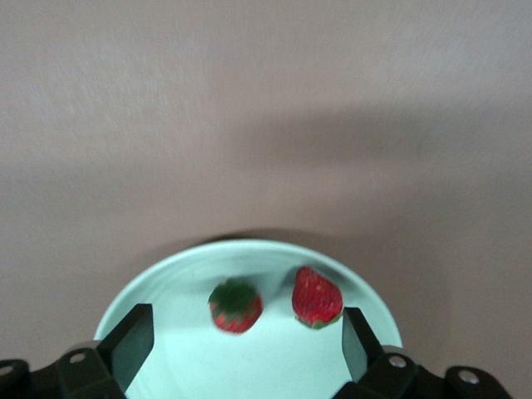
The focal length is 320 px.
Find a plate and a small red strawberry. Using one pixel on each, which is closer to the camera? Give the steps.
Plate: pixel (281, 359), depth: about 22.4 cm
Small red strawberry: pixel (317, 298), depth: about 19.2 cm
Compare the depths: 19.2 < 22.4
Closer to the camera: small red strawberry
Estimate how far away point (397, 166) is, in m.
0.195
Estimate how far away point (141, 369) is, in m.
0.222
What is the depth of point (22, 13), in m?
0.169
